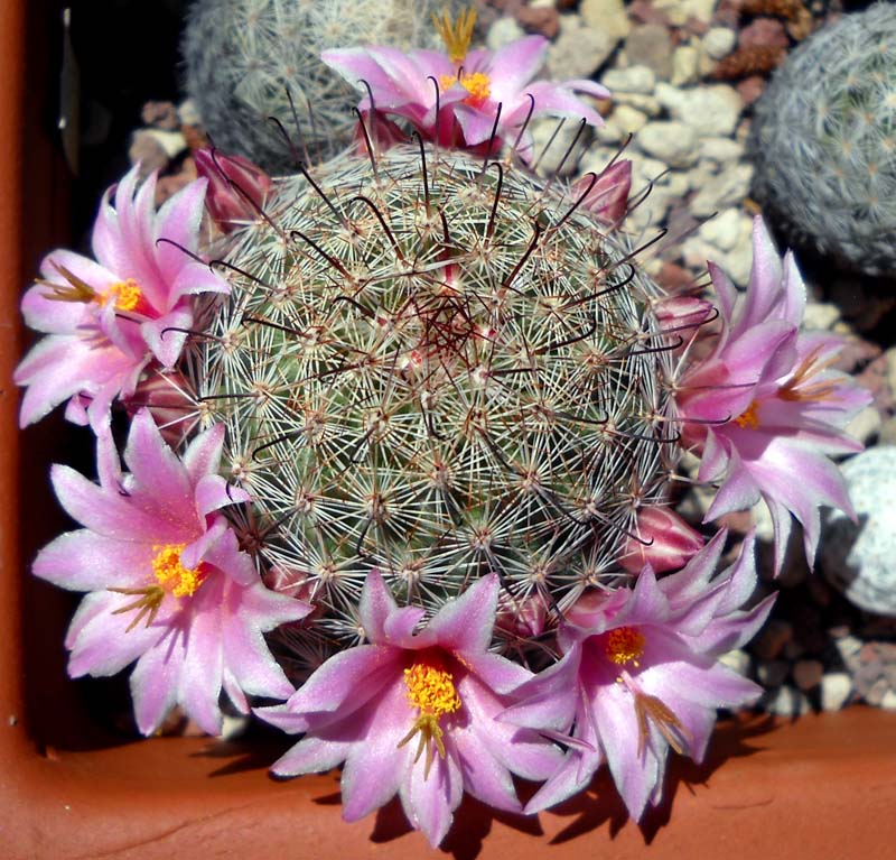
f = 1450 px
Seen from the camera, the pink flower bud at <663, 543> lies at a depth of thirteen centimetres.
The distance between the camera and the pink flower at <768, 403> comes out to fourteen centimetres.
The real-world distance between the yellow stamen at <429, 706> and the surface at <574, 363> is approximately three centimetres.
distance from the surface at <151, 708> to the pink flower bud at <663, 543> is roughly five centimetres
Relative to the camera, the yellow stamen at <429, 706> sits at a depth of twelve centimetres.
